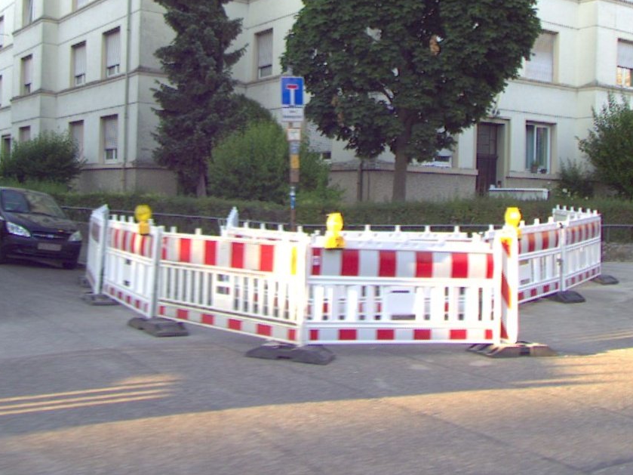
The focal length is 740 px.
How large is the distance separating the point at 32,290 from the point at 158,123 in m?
10.7

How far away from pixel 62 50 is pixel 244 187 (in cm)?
1828

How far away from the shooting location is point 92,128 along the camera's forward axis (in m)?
27.0

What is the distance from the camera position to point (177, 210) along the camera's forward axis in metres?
15.1

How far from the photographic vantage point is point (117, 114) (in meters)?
25.3

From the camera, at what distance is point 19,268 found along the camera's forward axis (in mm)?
12737

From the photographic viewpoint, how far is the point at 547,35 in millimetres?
26228

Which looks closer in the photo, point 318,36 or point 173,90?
point 318,36

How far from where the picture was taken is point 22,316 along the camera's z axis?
325 inches

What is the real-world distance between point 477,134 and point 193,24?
10926 millimetres

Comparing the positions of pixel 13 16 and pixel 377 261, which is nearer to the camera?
pixel 377 261

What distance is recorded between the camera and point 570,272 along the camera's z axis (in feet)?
39.0

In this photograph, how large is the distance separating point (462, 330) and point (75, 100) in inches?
949

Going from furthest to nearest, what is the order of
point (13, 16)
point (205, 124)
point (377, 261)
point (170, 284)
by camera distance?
point (13, 16) → point (205, 124) → point (170, 284) → point (377, 261)

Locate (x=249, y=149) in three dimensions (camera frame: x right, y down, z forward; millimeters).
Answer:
(-1388, -1728, 15104)

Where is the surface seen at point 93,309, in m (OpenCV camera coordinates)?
(-2.74, 0.85, 8.93)

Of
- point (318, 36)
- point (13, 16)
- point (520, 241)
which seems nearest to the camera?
point (520, 241)

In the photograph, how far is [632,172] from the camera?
2331 cm

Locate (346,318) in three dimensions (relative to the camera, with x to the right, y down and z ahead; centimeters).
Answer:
(27, 74, 730)

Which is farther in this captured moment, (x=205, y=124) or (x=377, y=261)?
(x=205, y=124)

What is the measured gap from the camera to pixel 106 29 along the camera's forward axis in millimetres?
26376

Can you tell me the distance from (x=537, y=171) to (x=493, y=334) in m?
19.0

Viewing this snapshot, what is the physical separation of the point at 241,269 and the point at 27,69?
1078 inches
